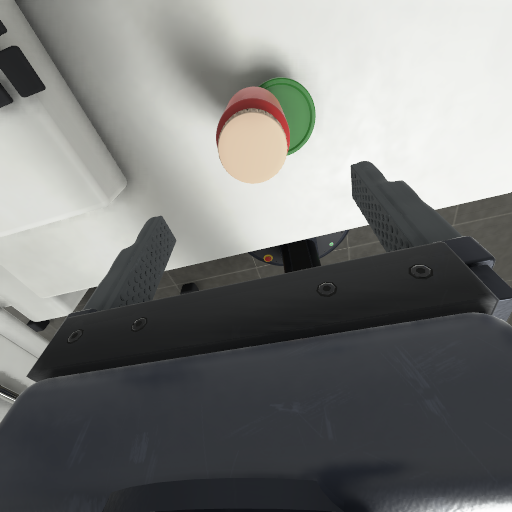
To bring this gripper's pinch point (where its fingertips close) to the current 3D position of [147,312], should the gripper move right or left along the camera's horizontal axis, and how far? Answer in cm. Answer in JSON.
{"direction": "left", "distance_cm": 3.0}

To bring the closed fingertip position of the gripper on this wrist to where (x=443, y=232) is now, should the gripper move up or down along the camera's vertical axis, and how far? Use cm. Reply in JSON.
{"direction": "down", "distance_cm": 2.2}

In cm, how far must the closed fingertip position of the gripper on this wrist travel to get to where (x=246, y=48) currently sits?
30.9

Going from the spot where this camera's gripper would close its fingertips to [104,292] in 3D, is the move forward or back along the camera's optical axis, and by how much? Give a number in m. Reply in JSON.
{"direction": "back", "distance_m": 0.044}

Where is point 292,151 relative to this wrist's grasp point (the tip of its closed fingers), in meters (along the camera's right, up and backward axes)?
(0.052, 0.118, -0.214)

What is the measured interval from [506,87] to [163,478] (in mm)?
567

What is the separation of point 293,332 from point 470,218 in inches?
75.21

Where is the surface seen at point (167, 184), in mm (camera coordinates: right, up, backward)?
(-157, 127, -461)

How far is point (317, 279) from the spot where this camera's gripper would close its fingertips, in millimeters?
97

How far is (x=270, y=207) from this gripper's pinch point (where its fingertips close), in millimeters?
344

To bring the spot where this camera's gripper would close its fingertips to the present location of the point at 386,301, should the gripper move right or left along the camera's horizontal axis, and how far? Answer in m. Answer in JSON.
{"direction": "right", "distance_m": 0.028}

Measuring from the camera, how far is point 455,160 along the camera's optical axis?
0.435 meters

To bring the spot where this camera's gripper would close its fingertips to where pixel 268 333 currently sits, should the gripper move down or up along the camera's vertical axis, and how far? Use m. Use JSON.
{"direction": "down", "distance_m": 0.046}

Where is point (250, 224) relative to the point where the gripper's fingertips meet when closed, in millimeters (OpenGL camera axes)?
(-10, 33, -361)

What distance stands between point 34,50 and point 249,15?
26.8 centimetres

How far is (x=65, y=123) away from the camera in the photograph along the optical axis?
342mm

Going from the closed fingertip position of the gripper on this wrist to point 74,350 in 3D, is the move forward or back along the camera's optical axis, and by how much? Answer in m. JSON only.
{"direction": "back", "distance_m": 0.083}

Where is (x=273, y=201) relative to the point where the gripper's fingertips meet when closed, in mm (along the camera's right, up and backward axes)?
(33, 72, -329)

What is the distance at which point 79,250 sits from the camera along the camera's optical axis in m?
0.555

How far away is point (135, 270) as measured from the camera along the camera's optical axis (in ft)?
0.397
